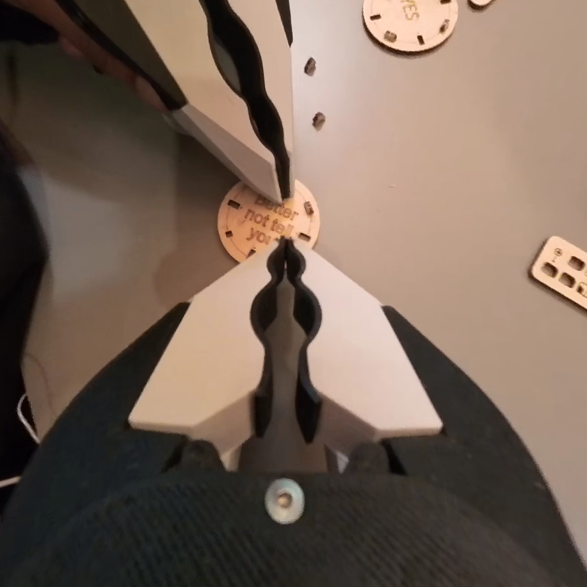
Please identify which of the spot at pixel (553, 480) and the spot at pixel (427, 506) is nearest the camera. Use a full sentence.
Weighing the spot at pixel (553, 480) against the spot at pixel (427, 506) for camera distance, the nearer is the spot at pixel (427, 506).
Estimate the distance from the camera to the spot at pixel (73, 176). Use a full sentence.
The camera is separated from the spot at pixel (73, 176) by 17.7 cm.
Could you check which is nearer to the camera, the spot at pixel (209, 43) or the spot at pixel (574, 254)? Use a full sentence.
Of the spot at pixel (209, 43) and the spot at pixel (574, 254), the shallower in depth is the spot at pixel (209, 43).
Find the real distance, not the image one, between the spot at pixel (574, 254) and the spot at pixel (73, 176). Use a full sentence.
The estimated distance from the spot at pixel (73, 176) to the spot at pixel (574, 254) is 26.4 cm.
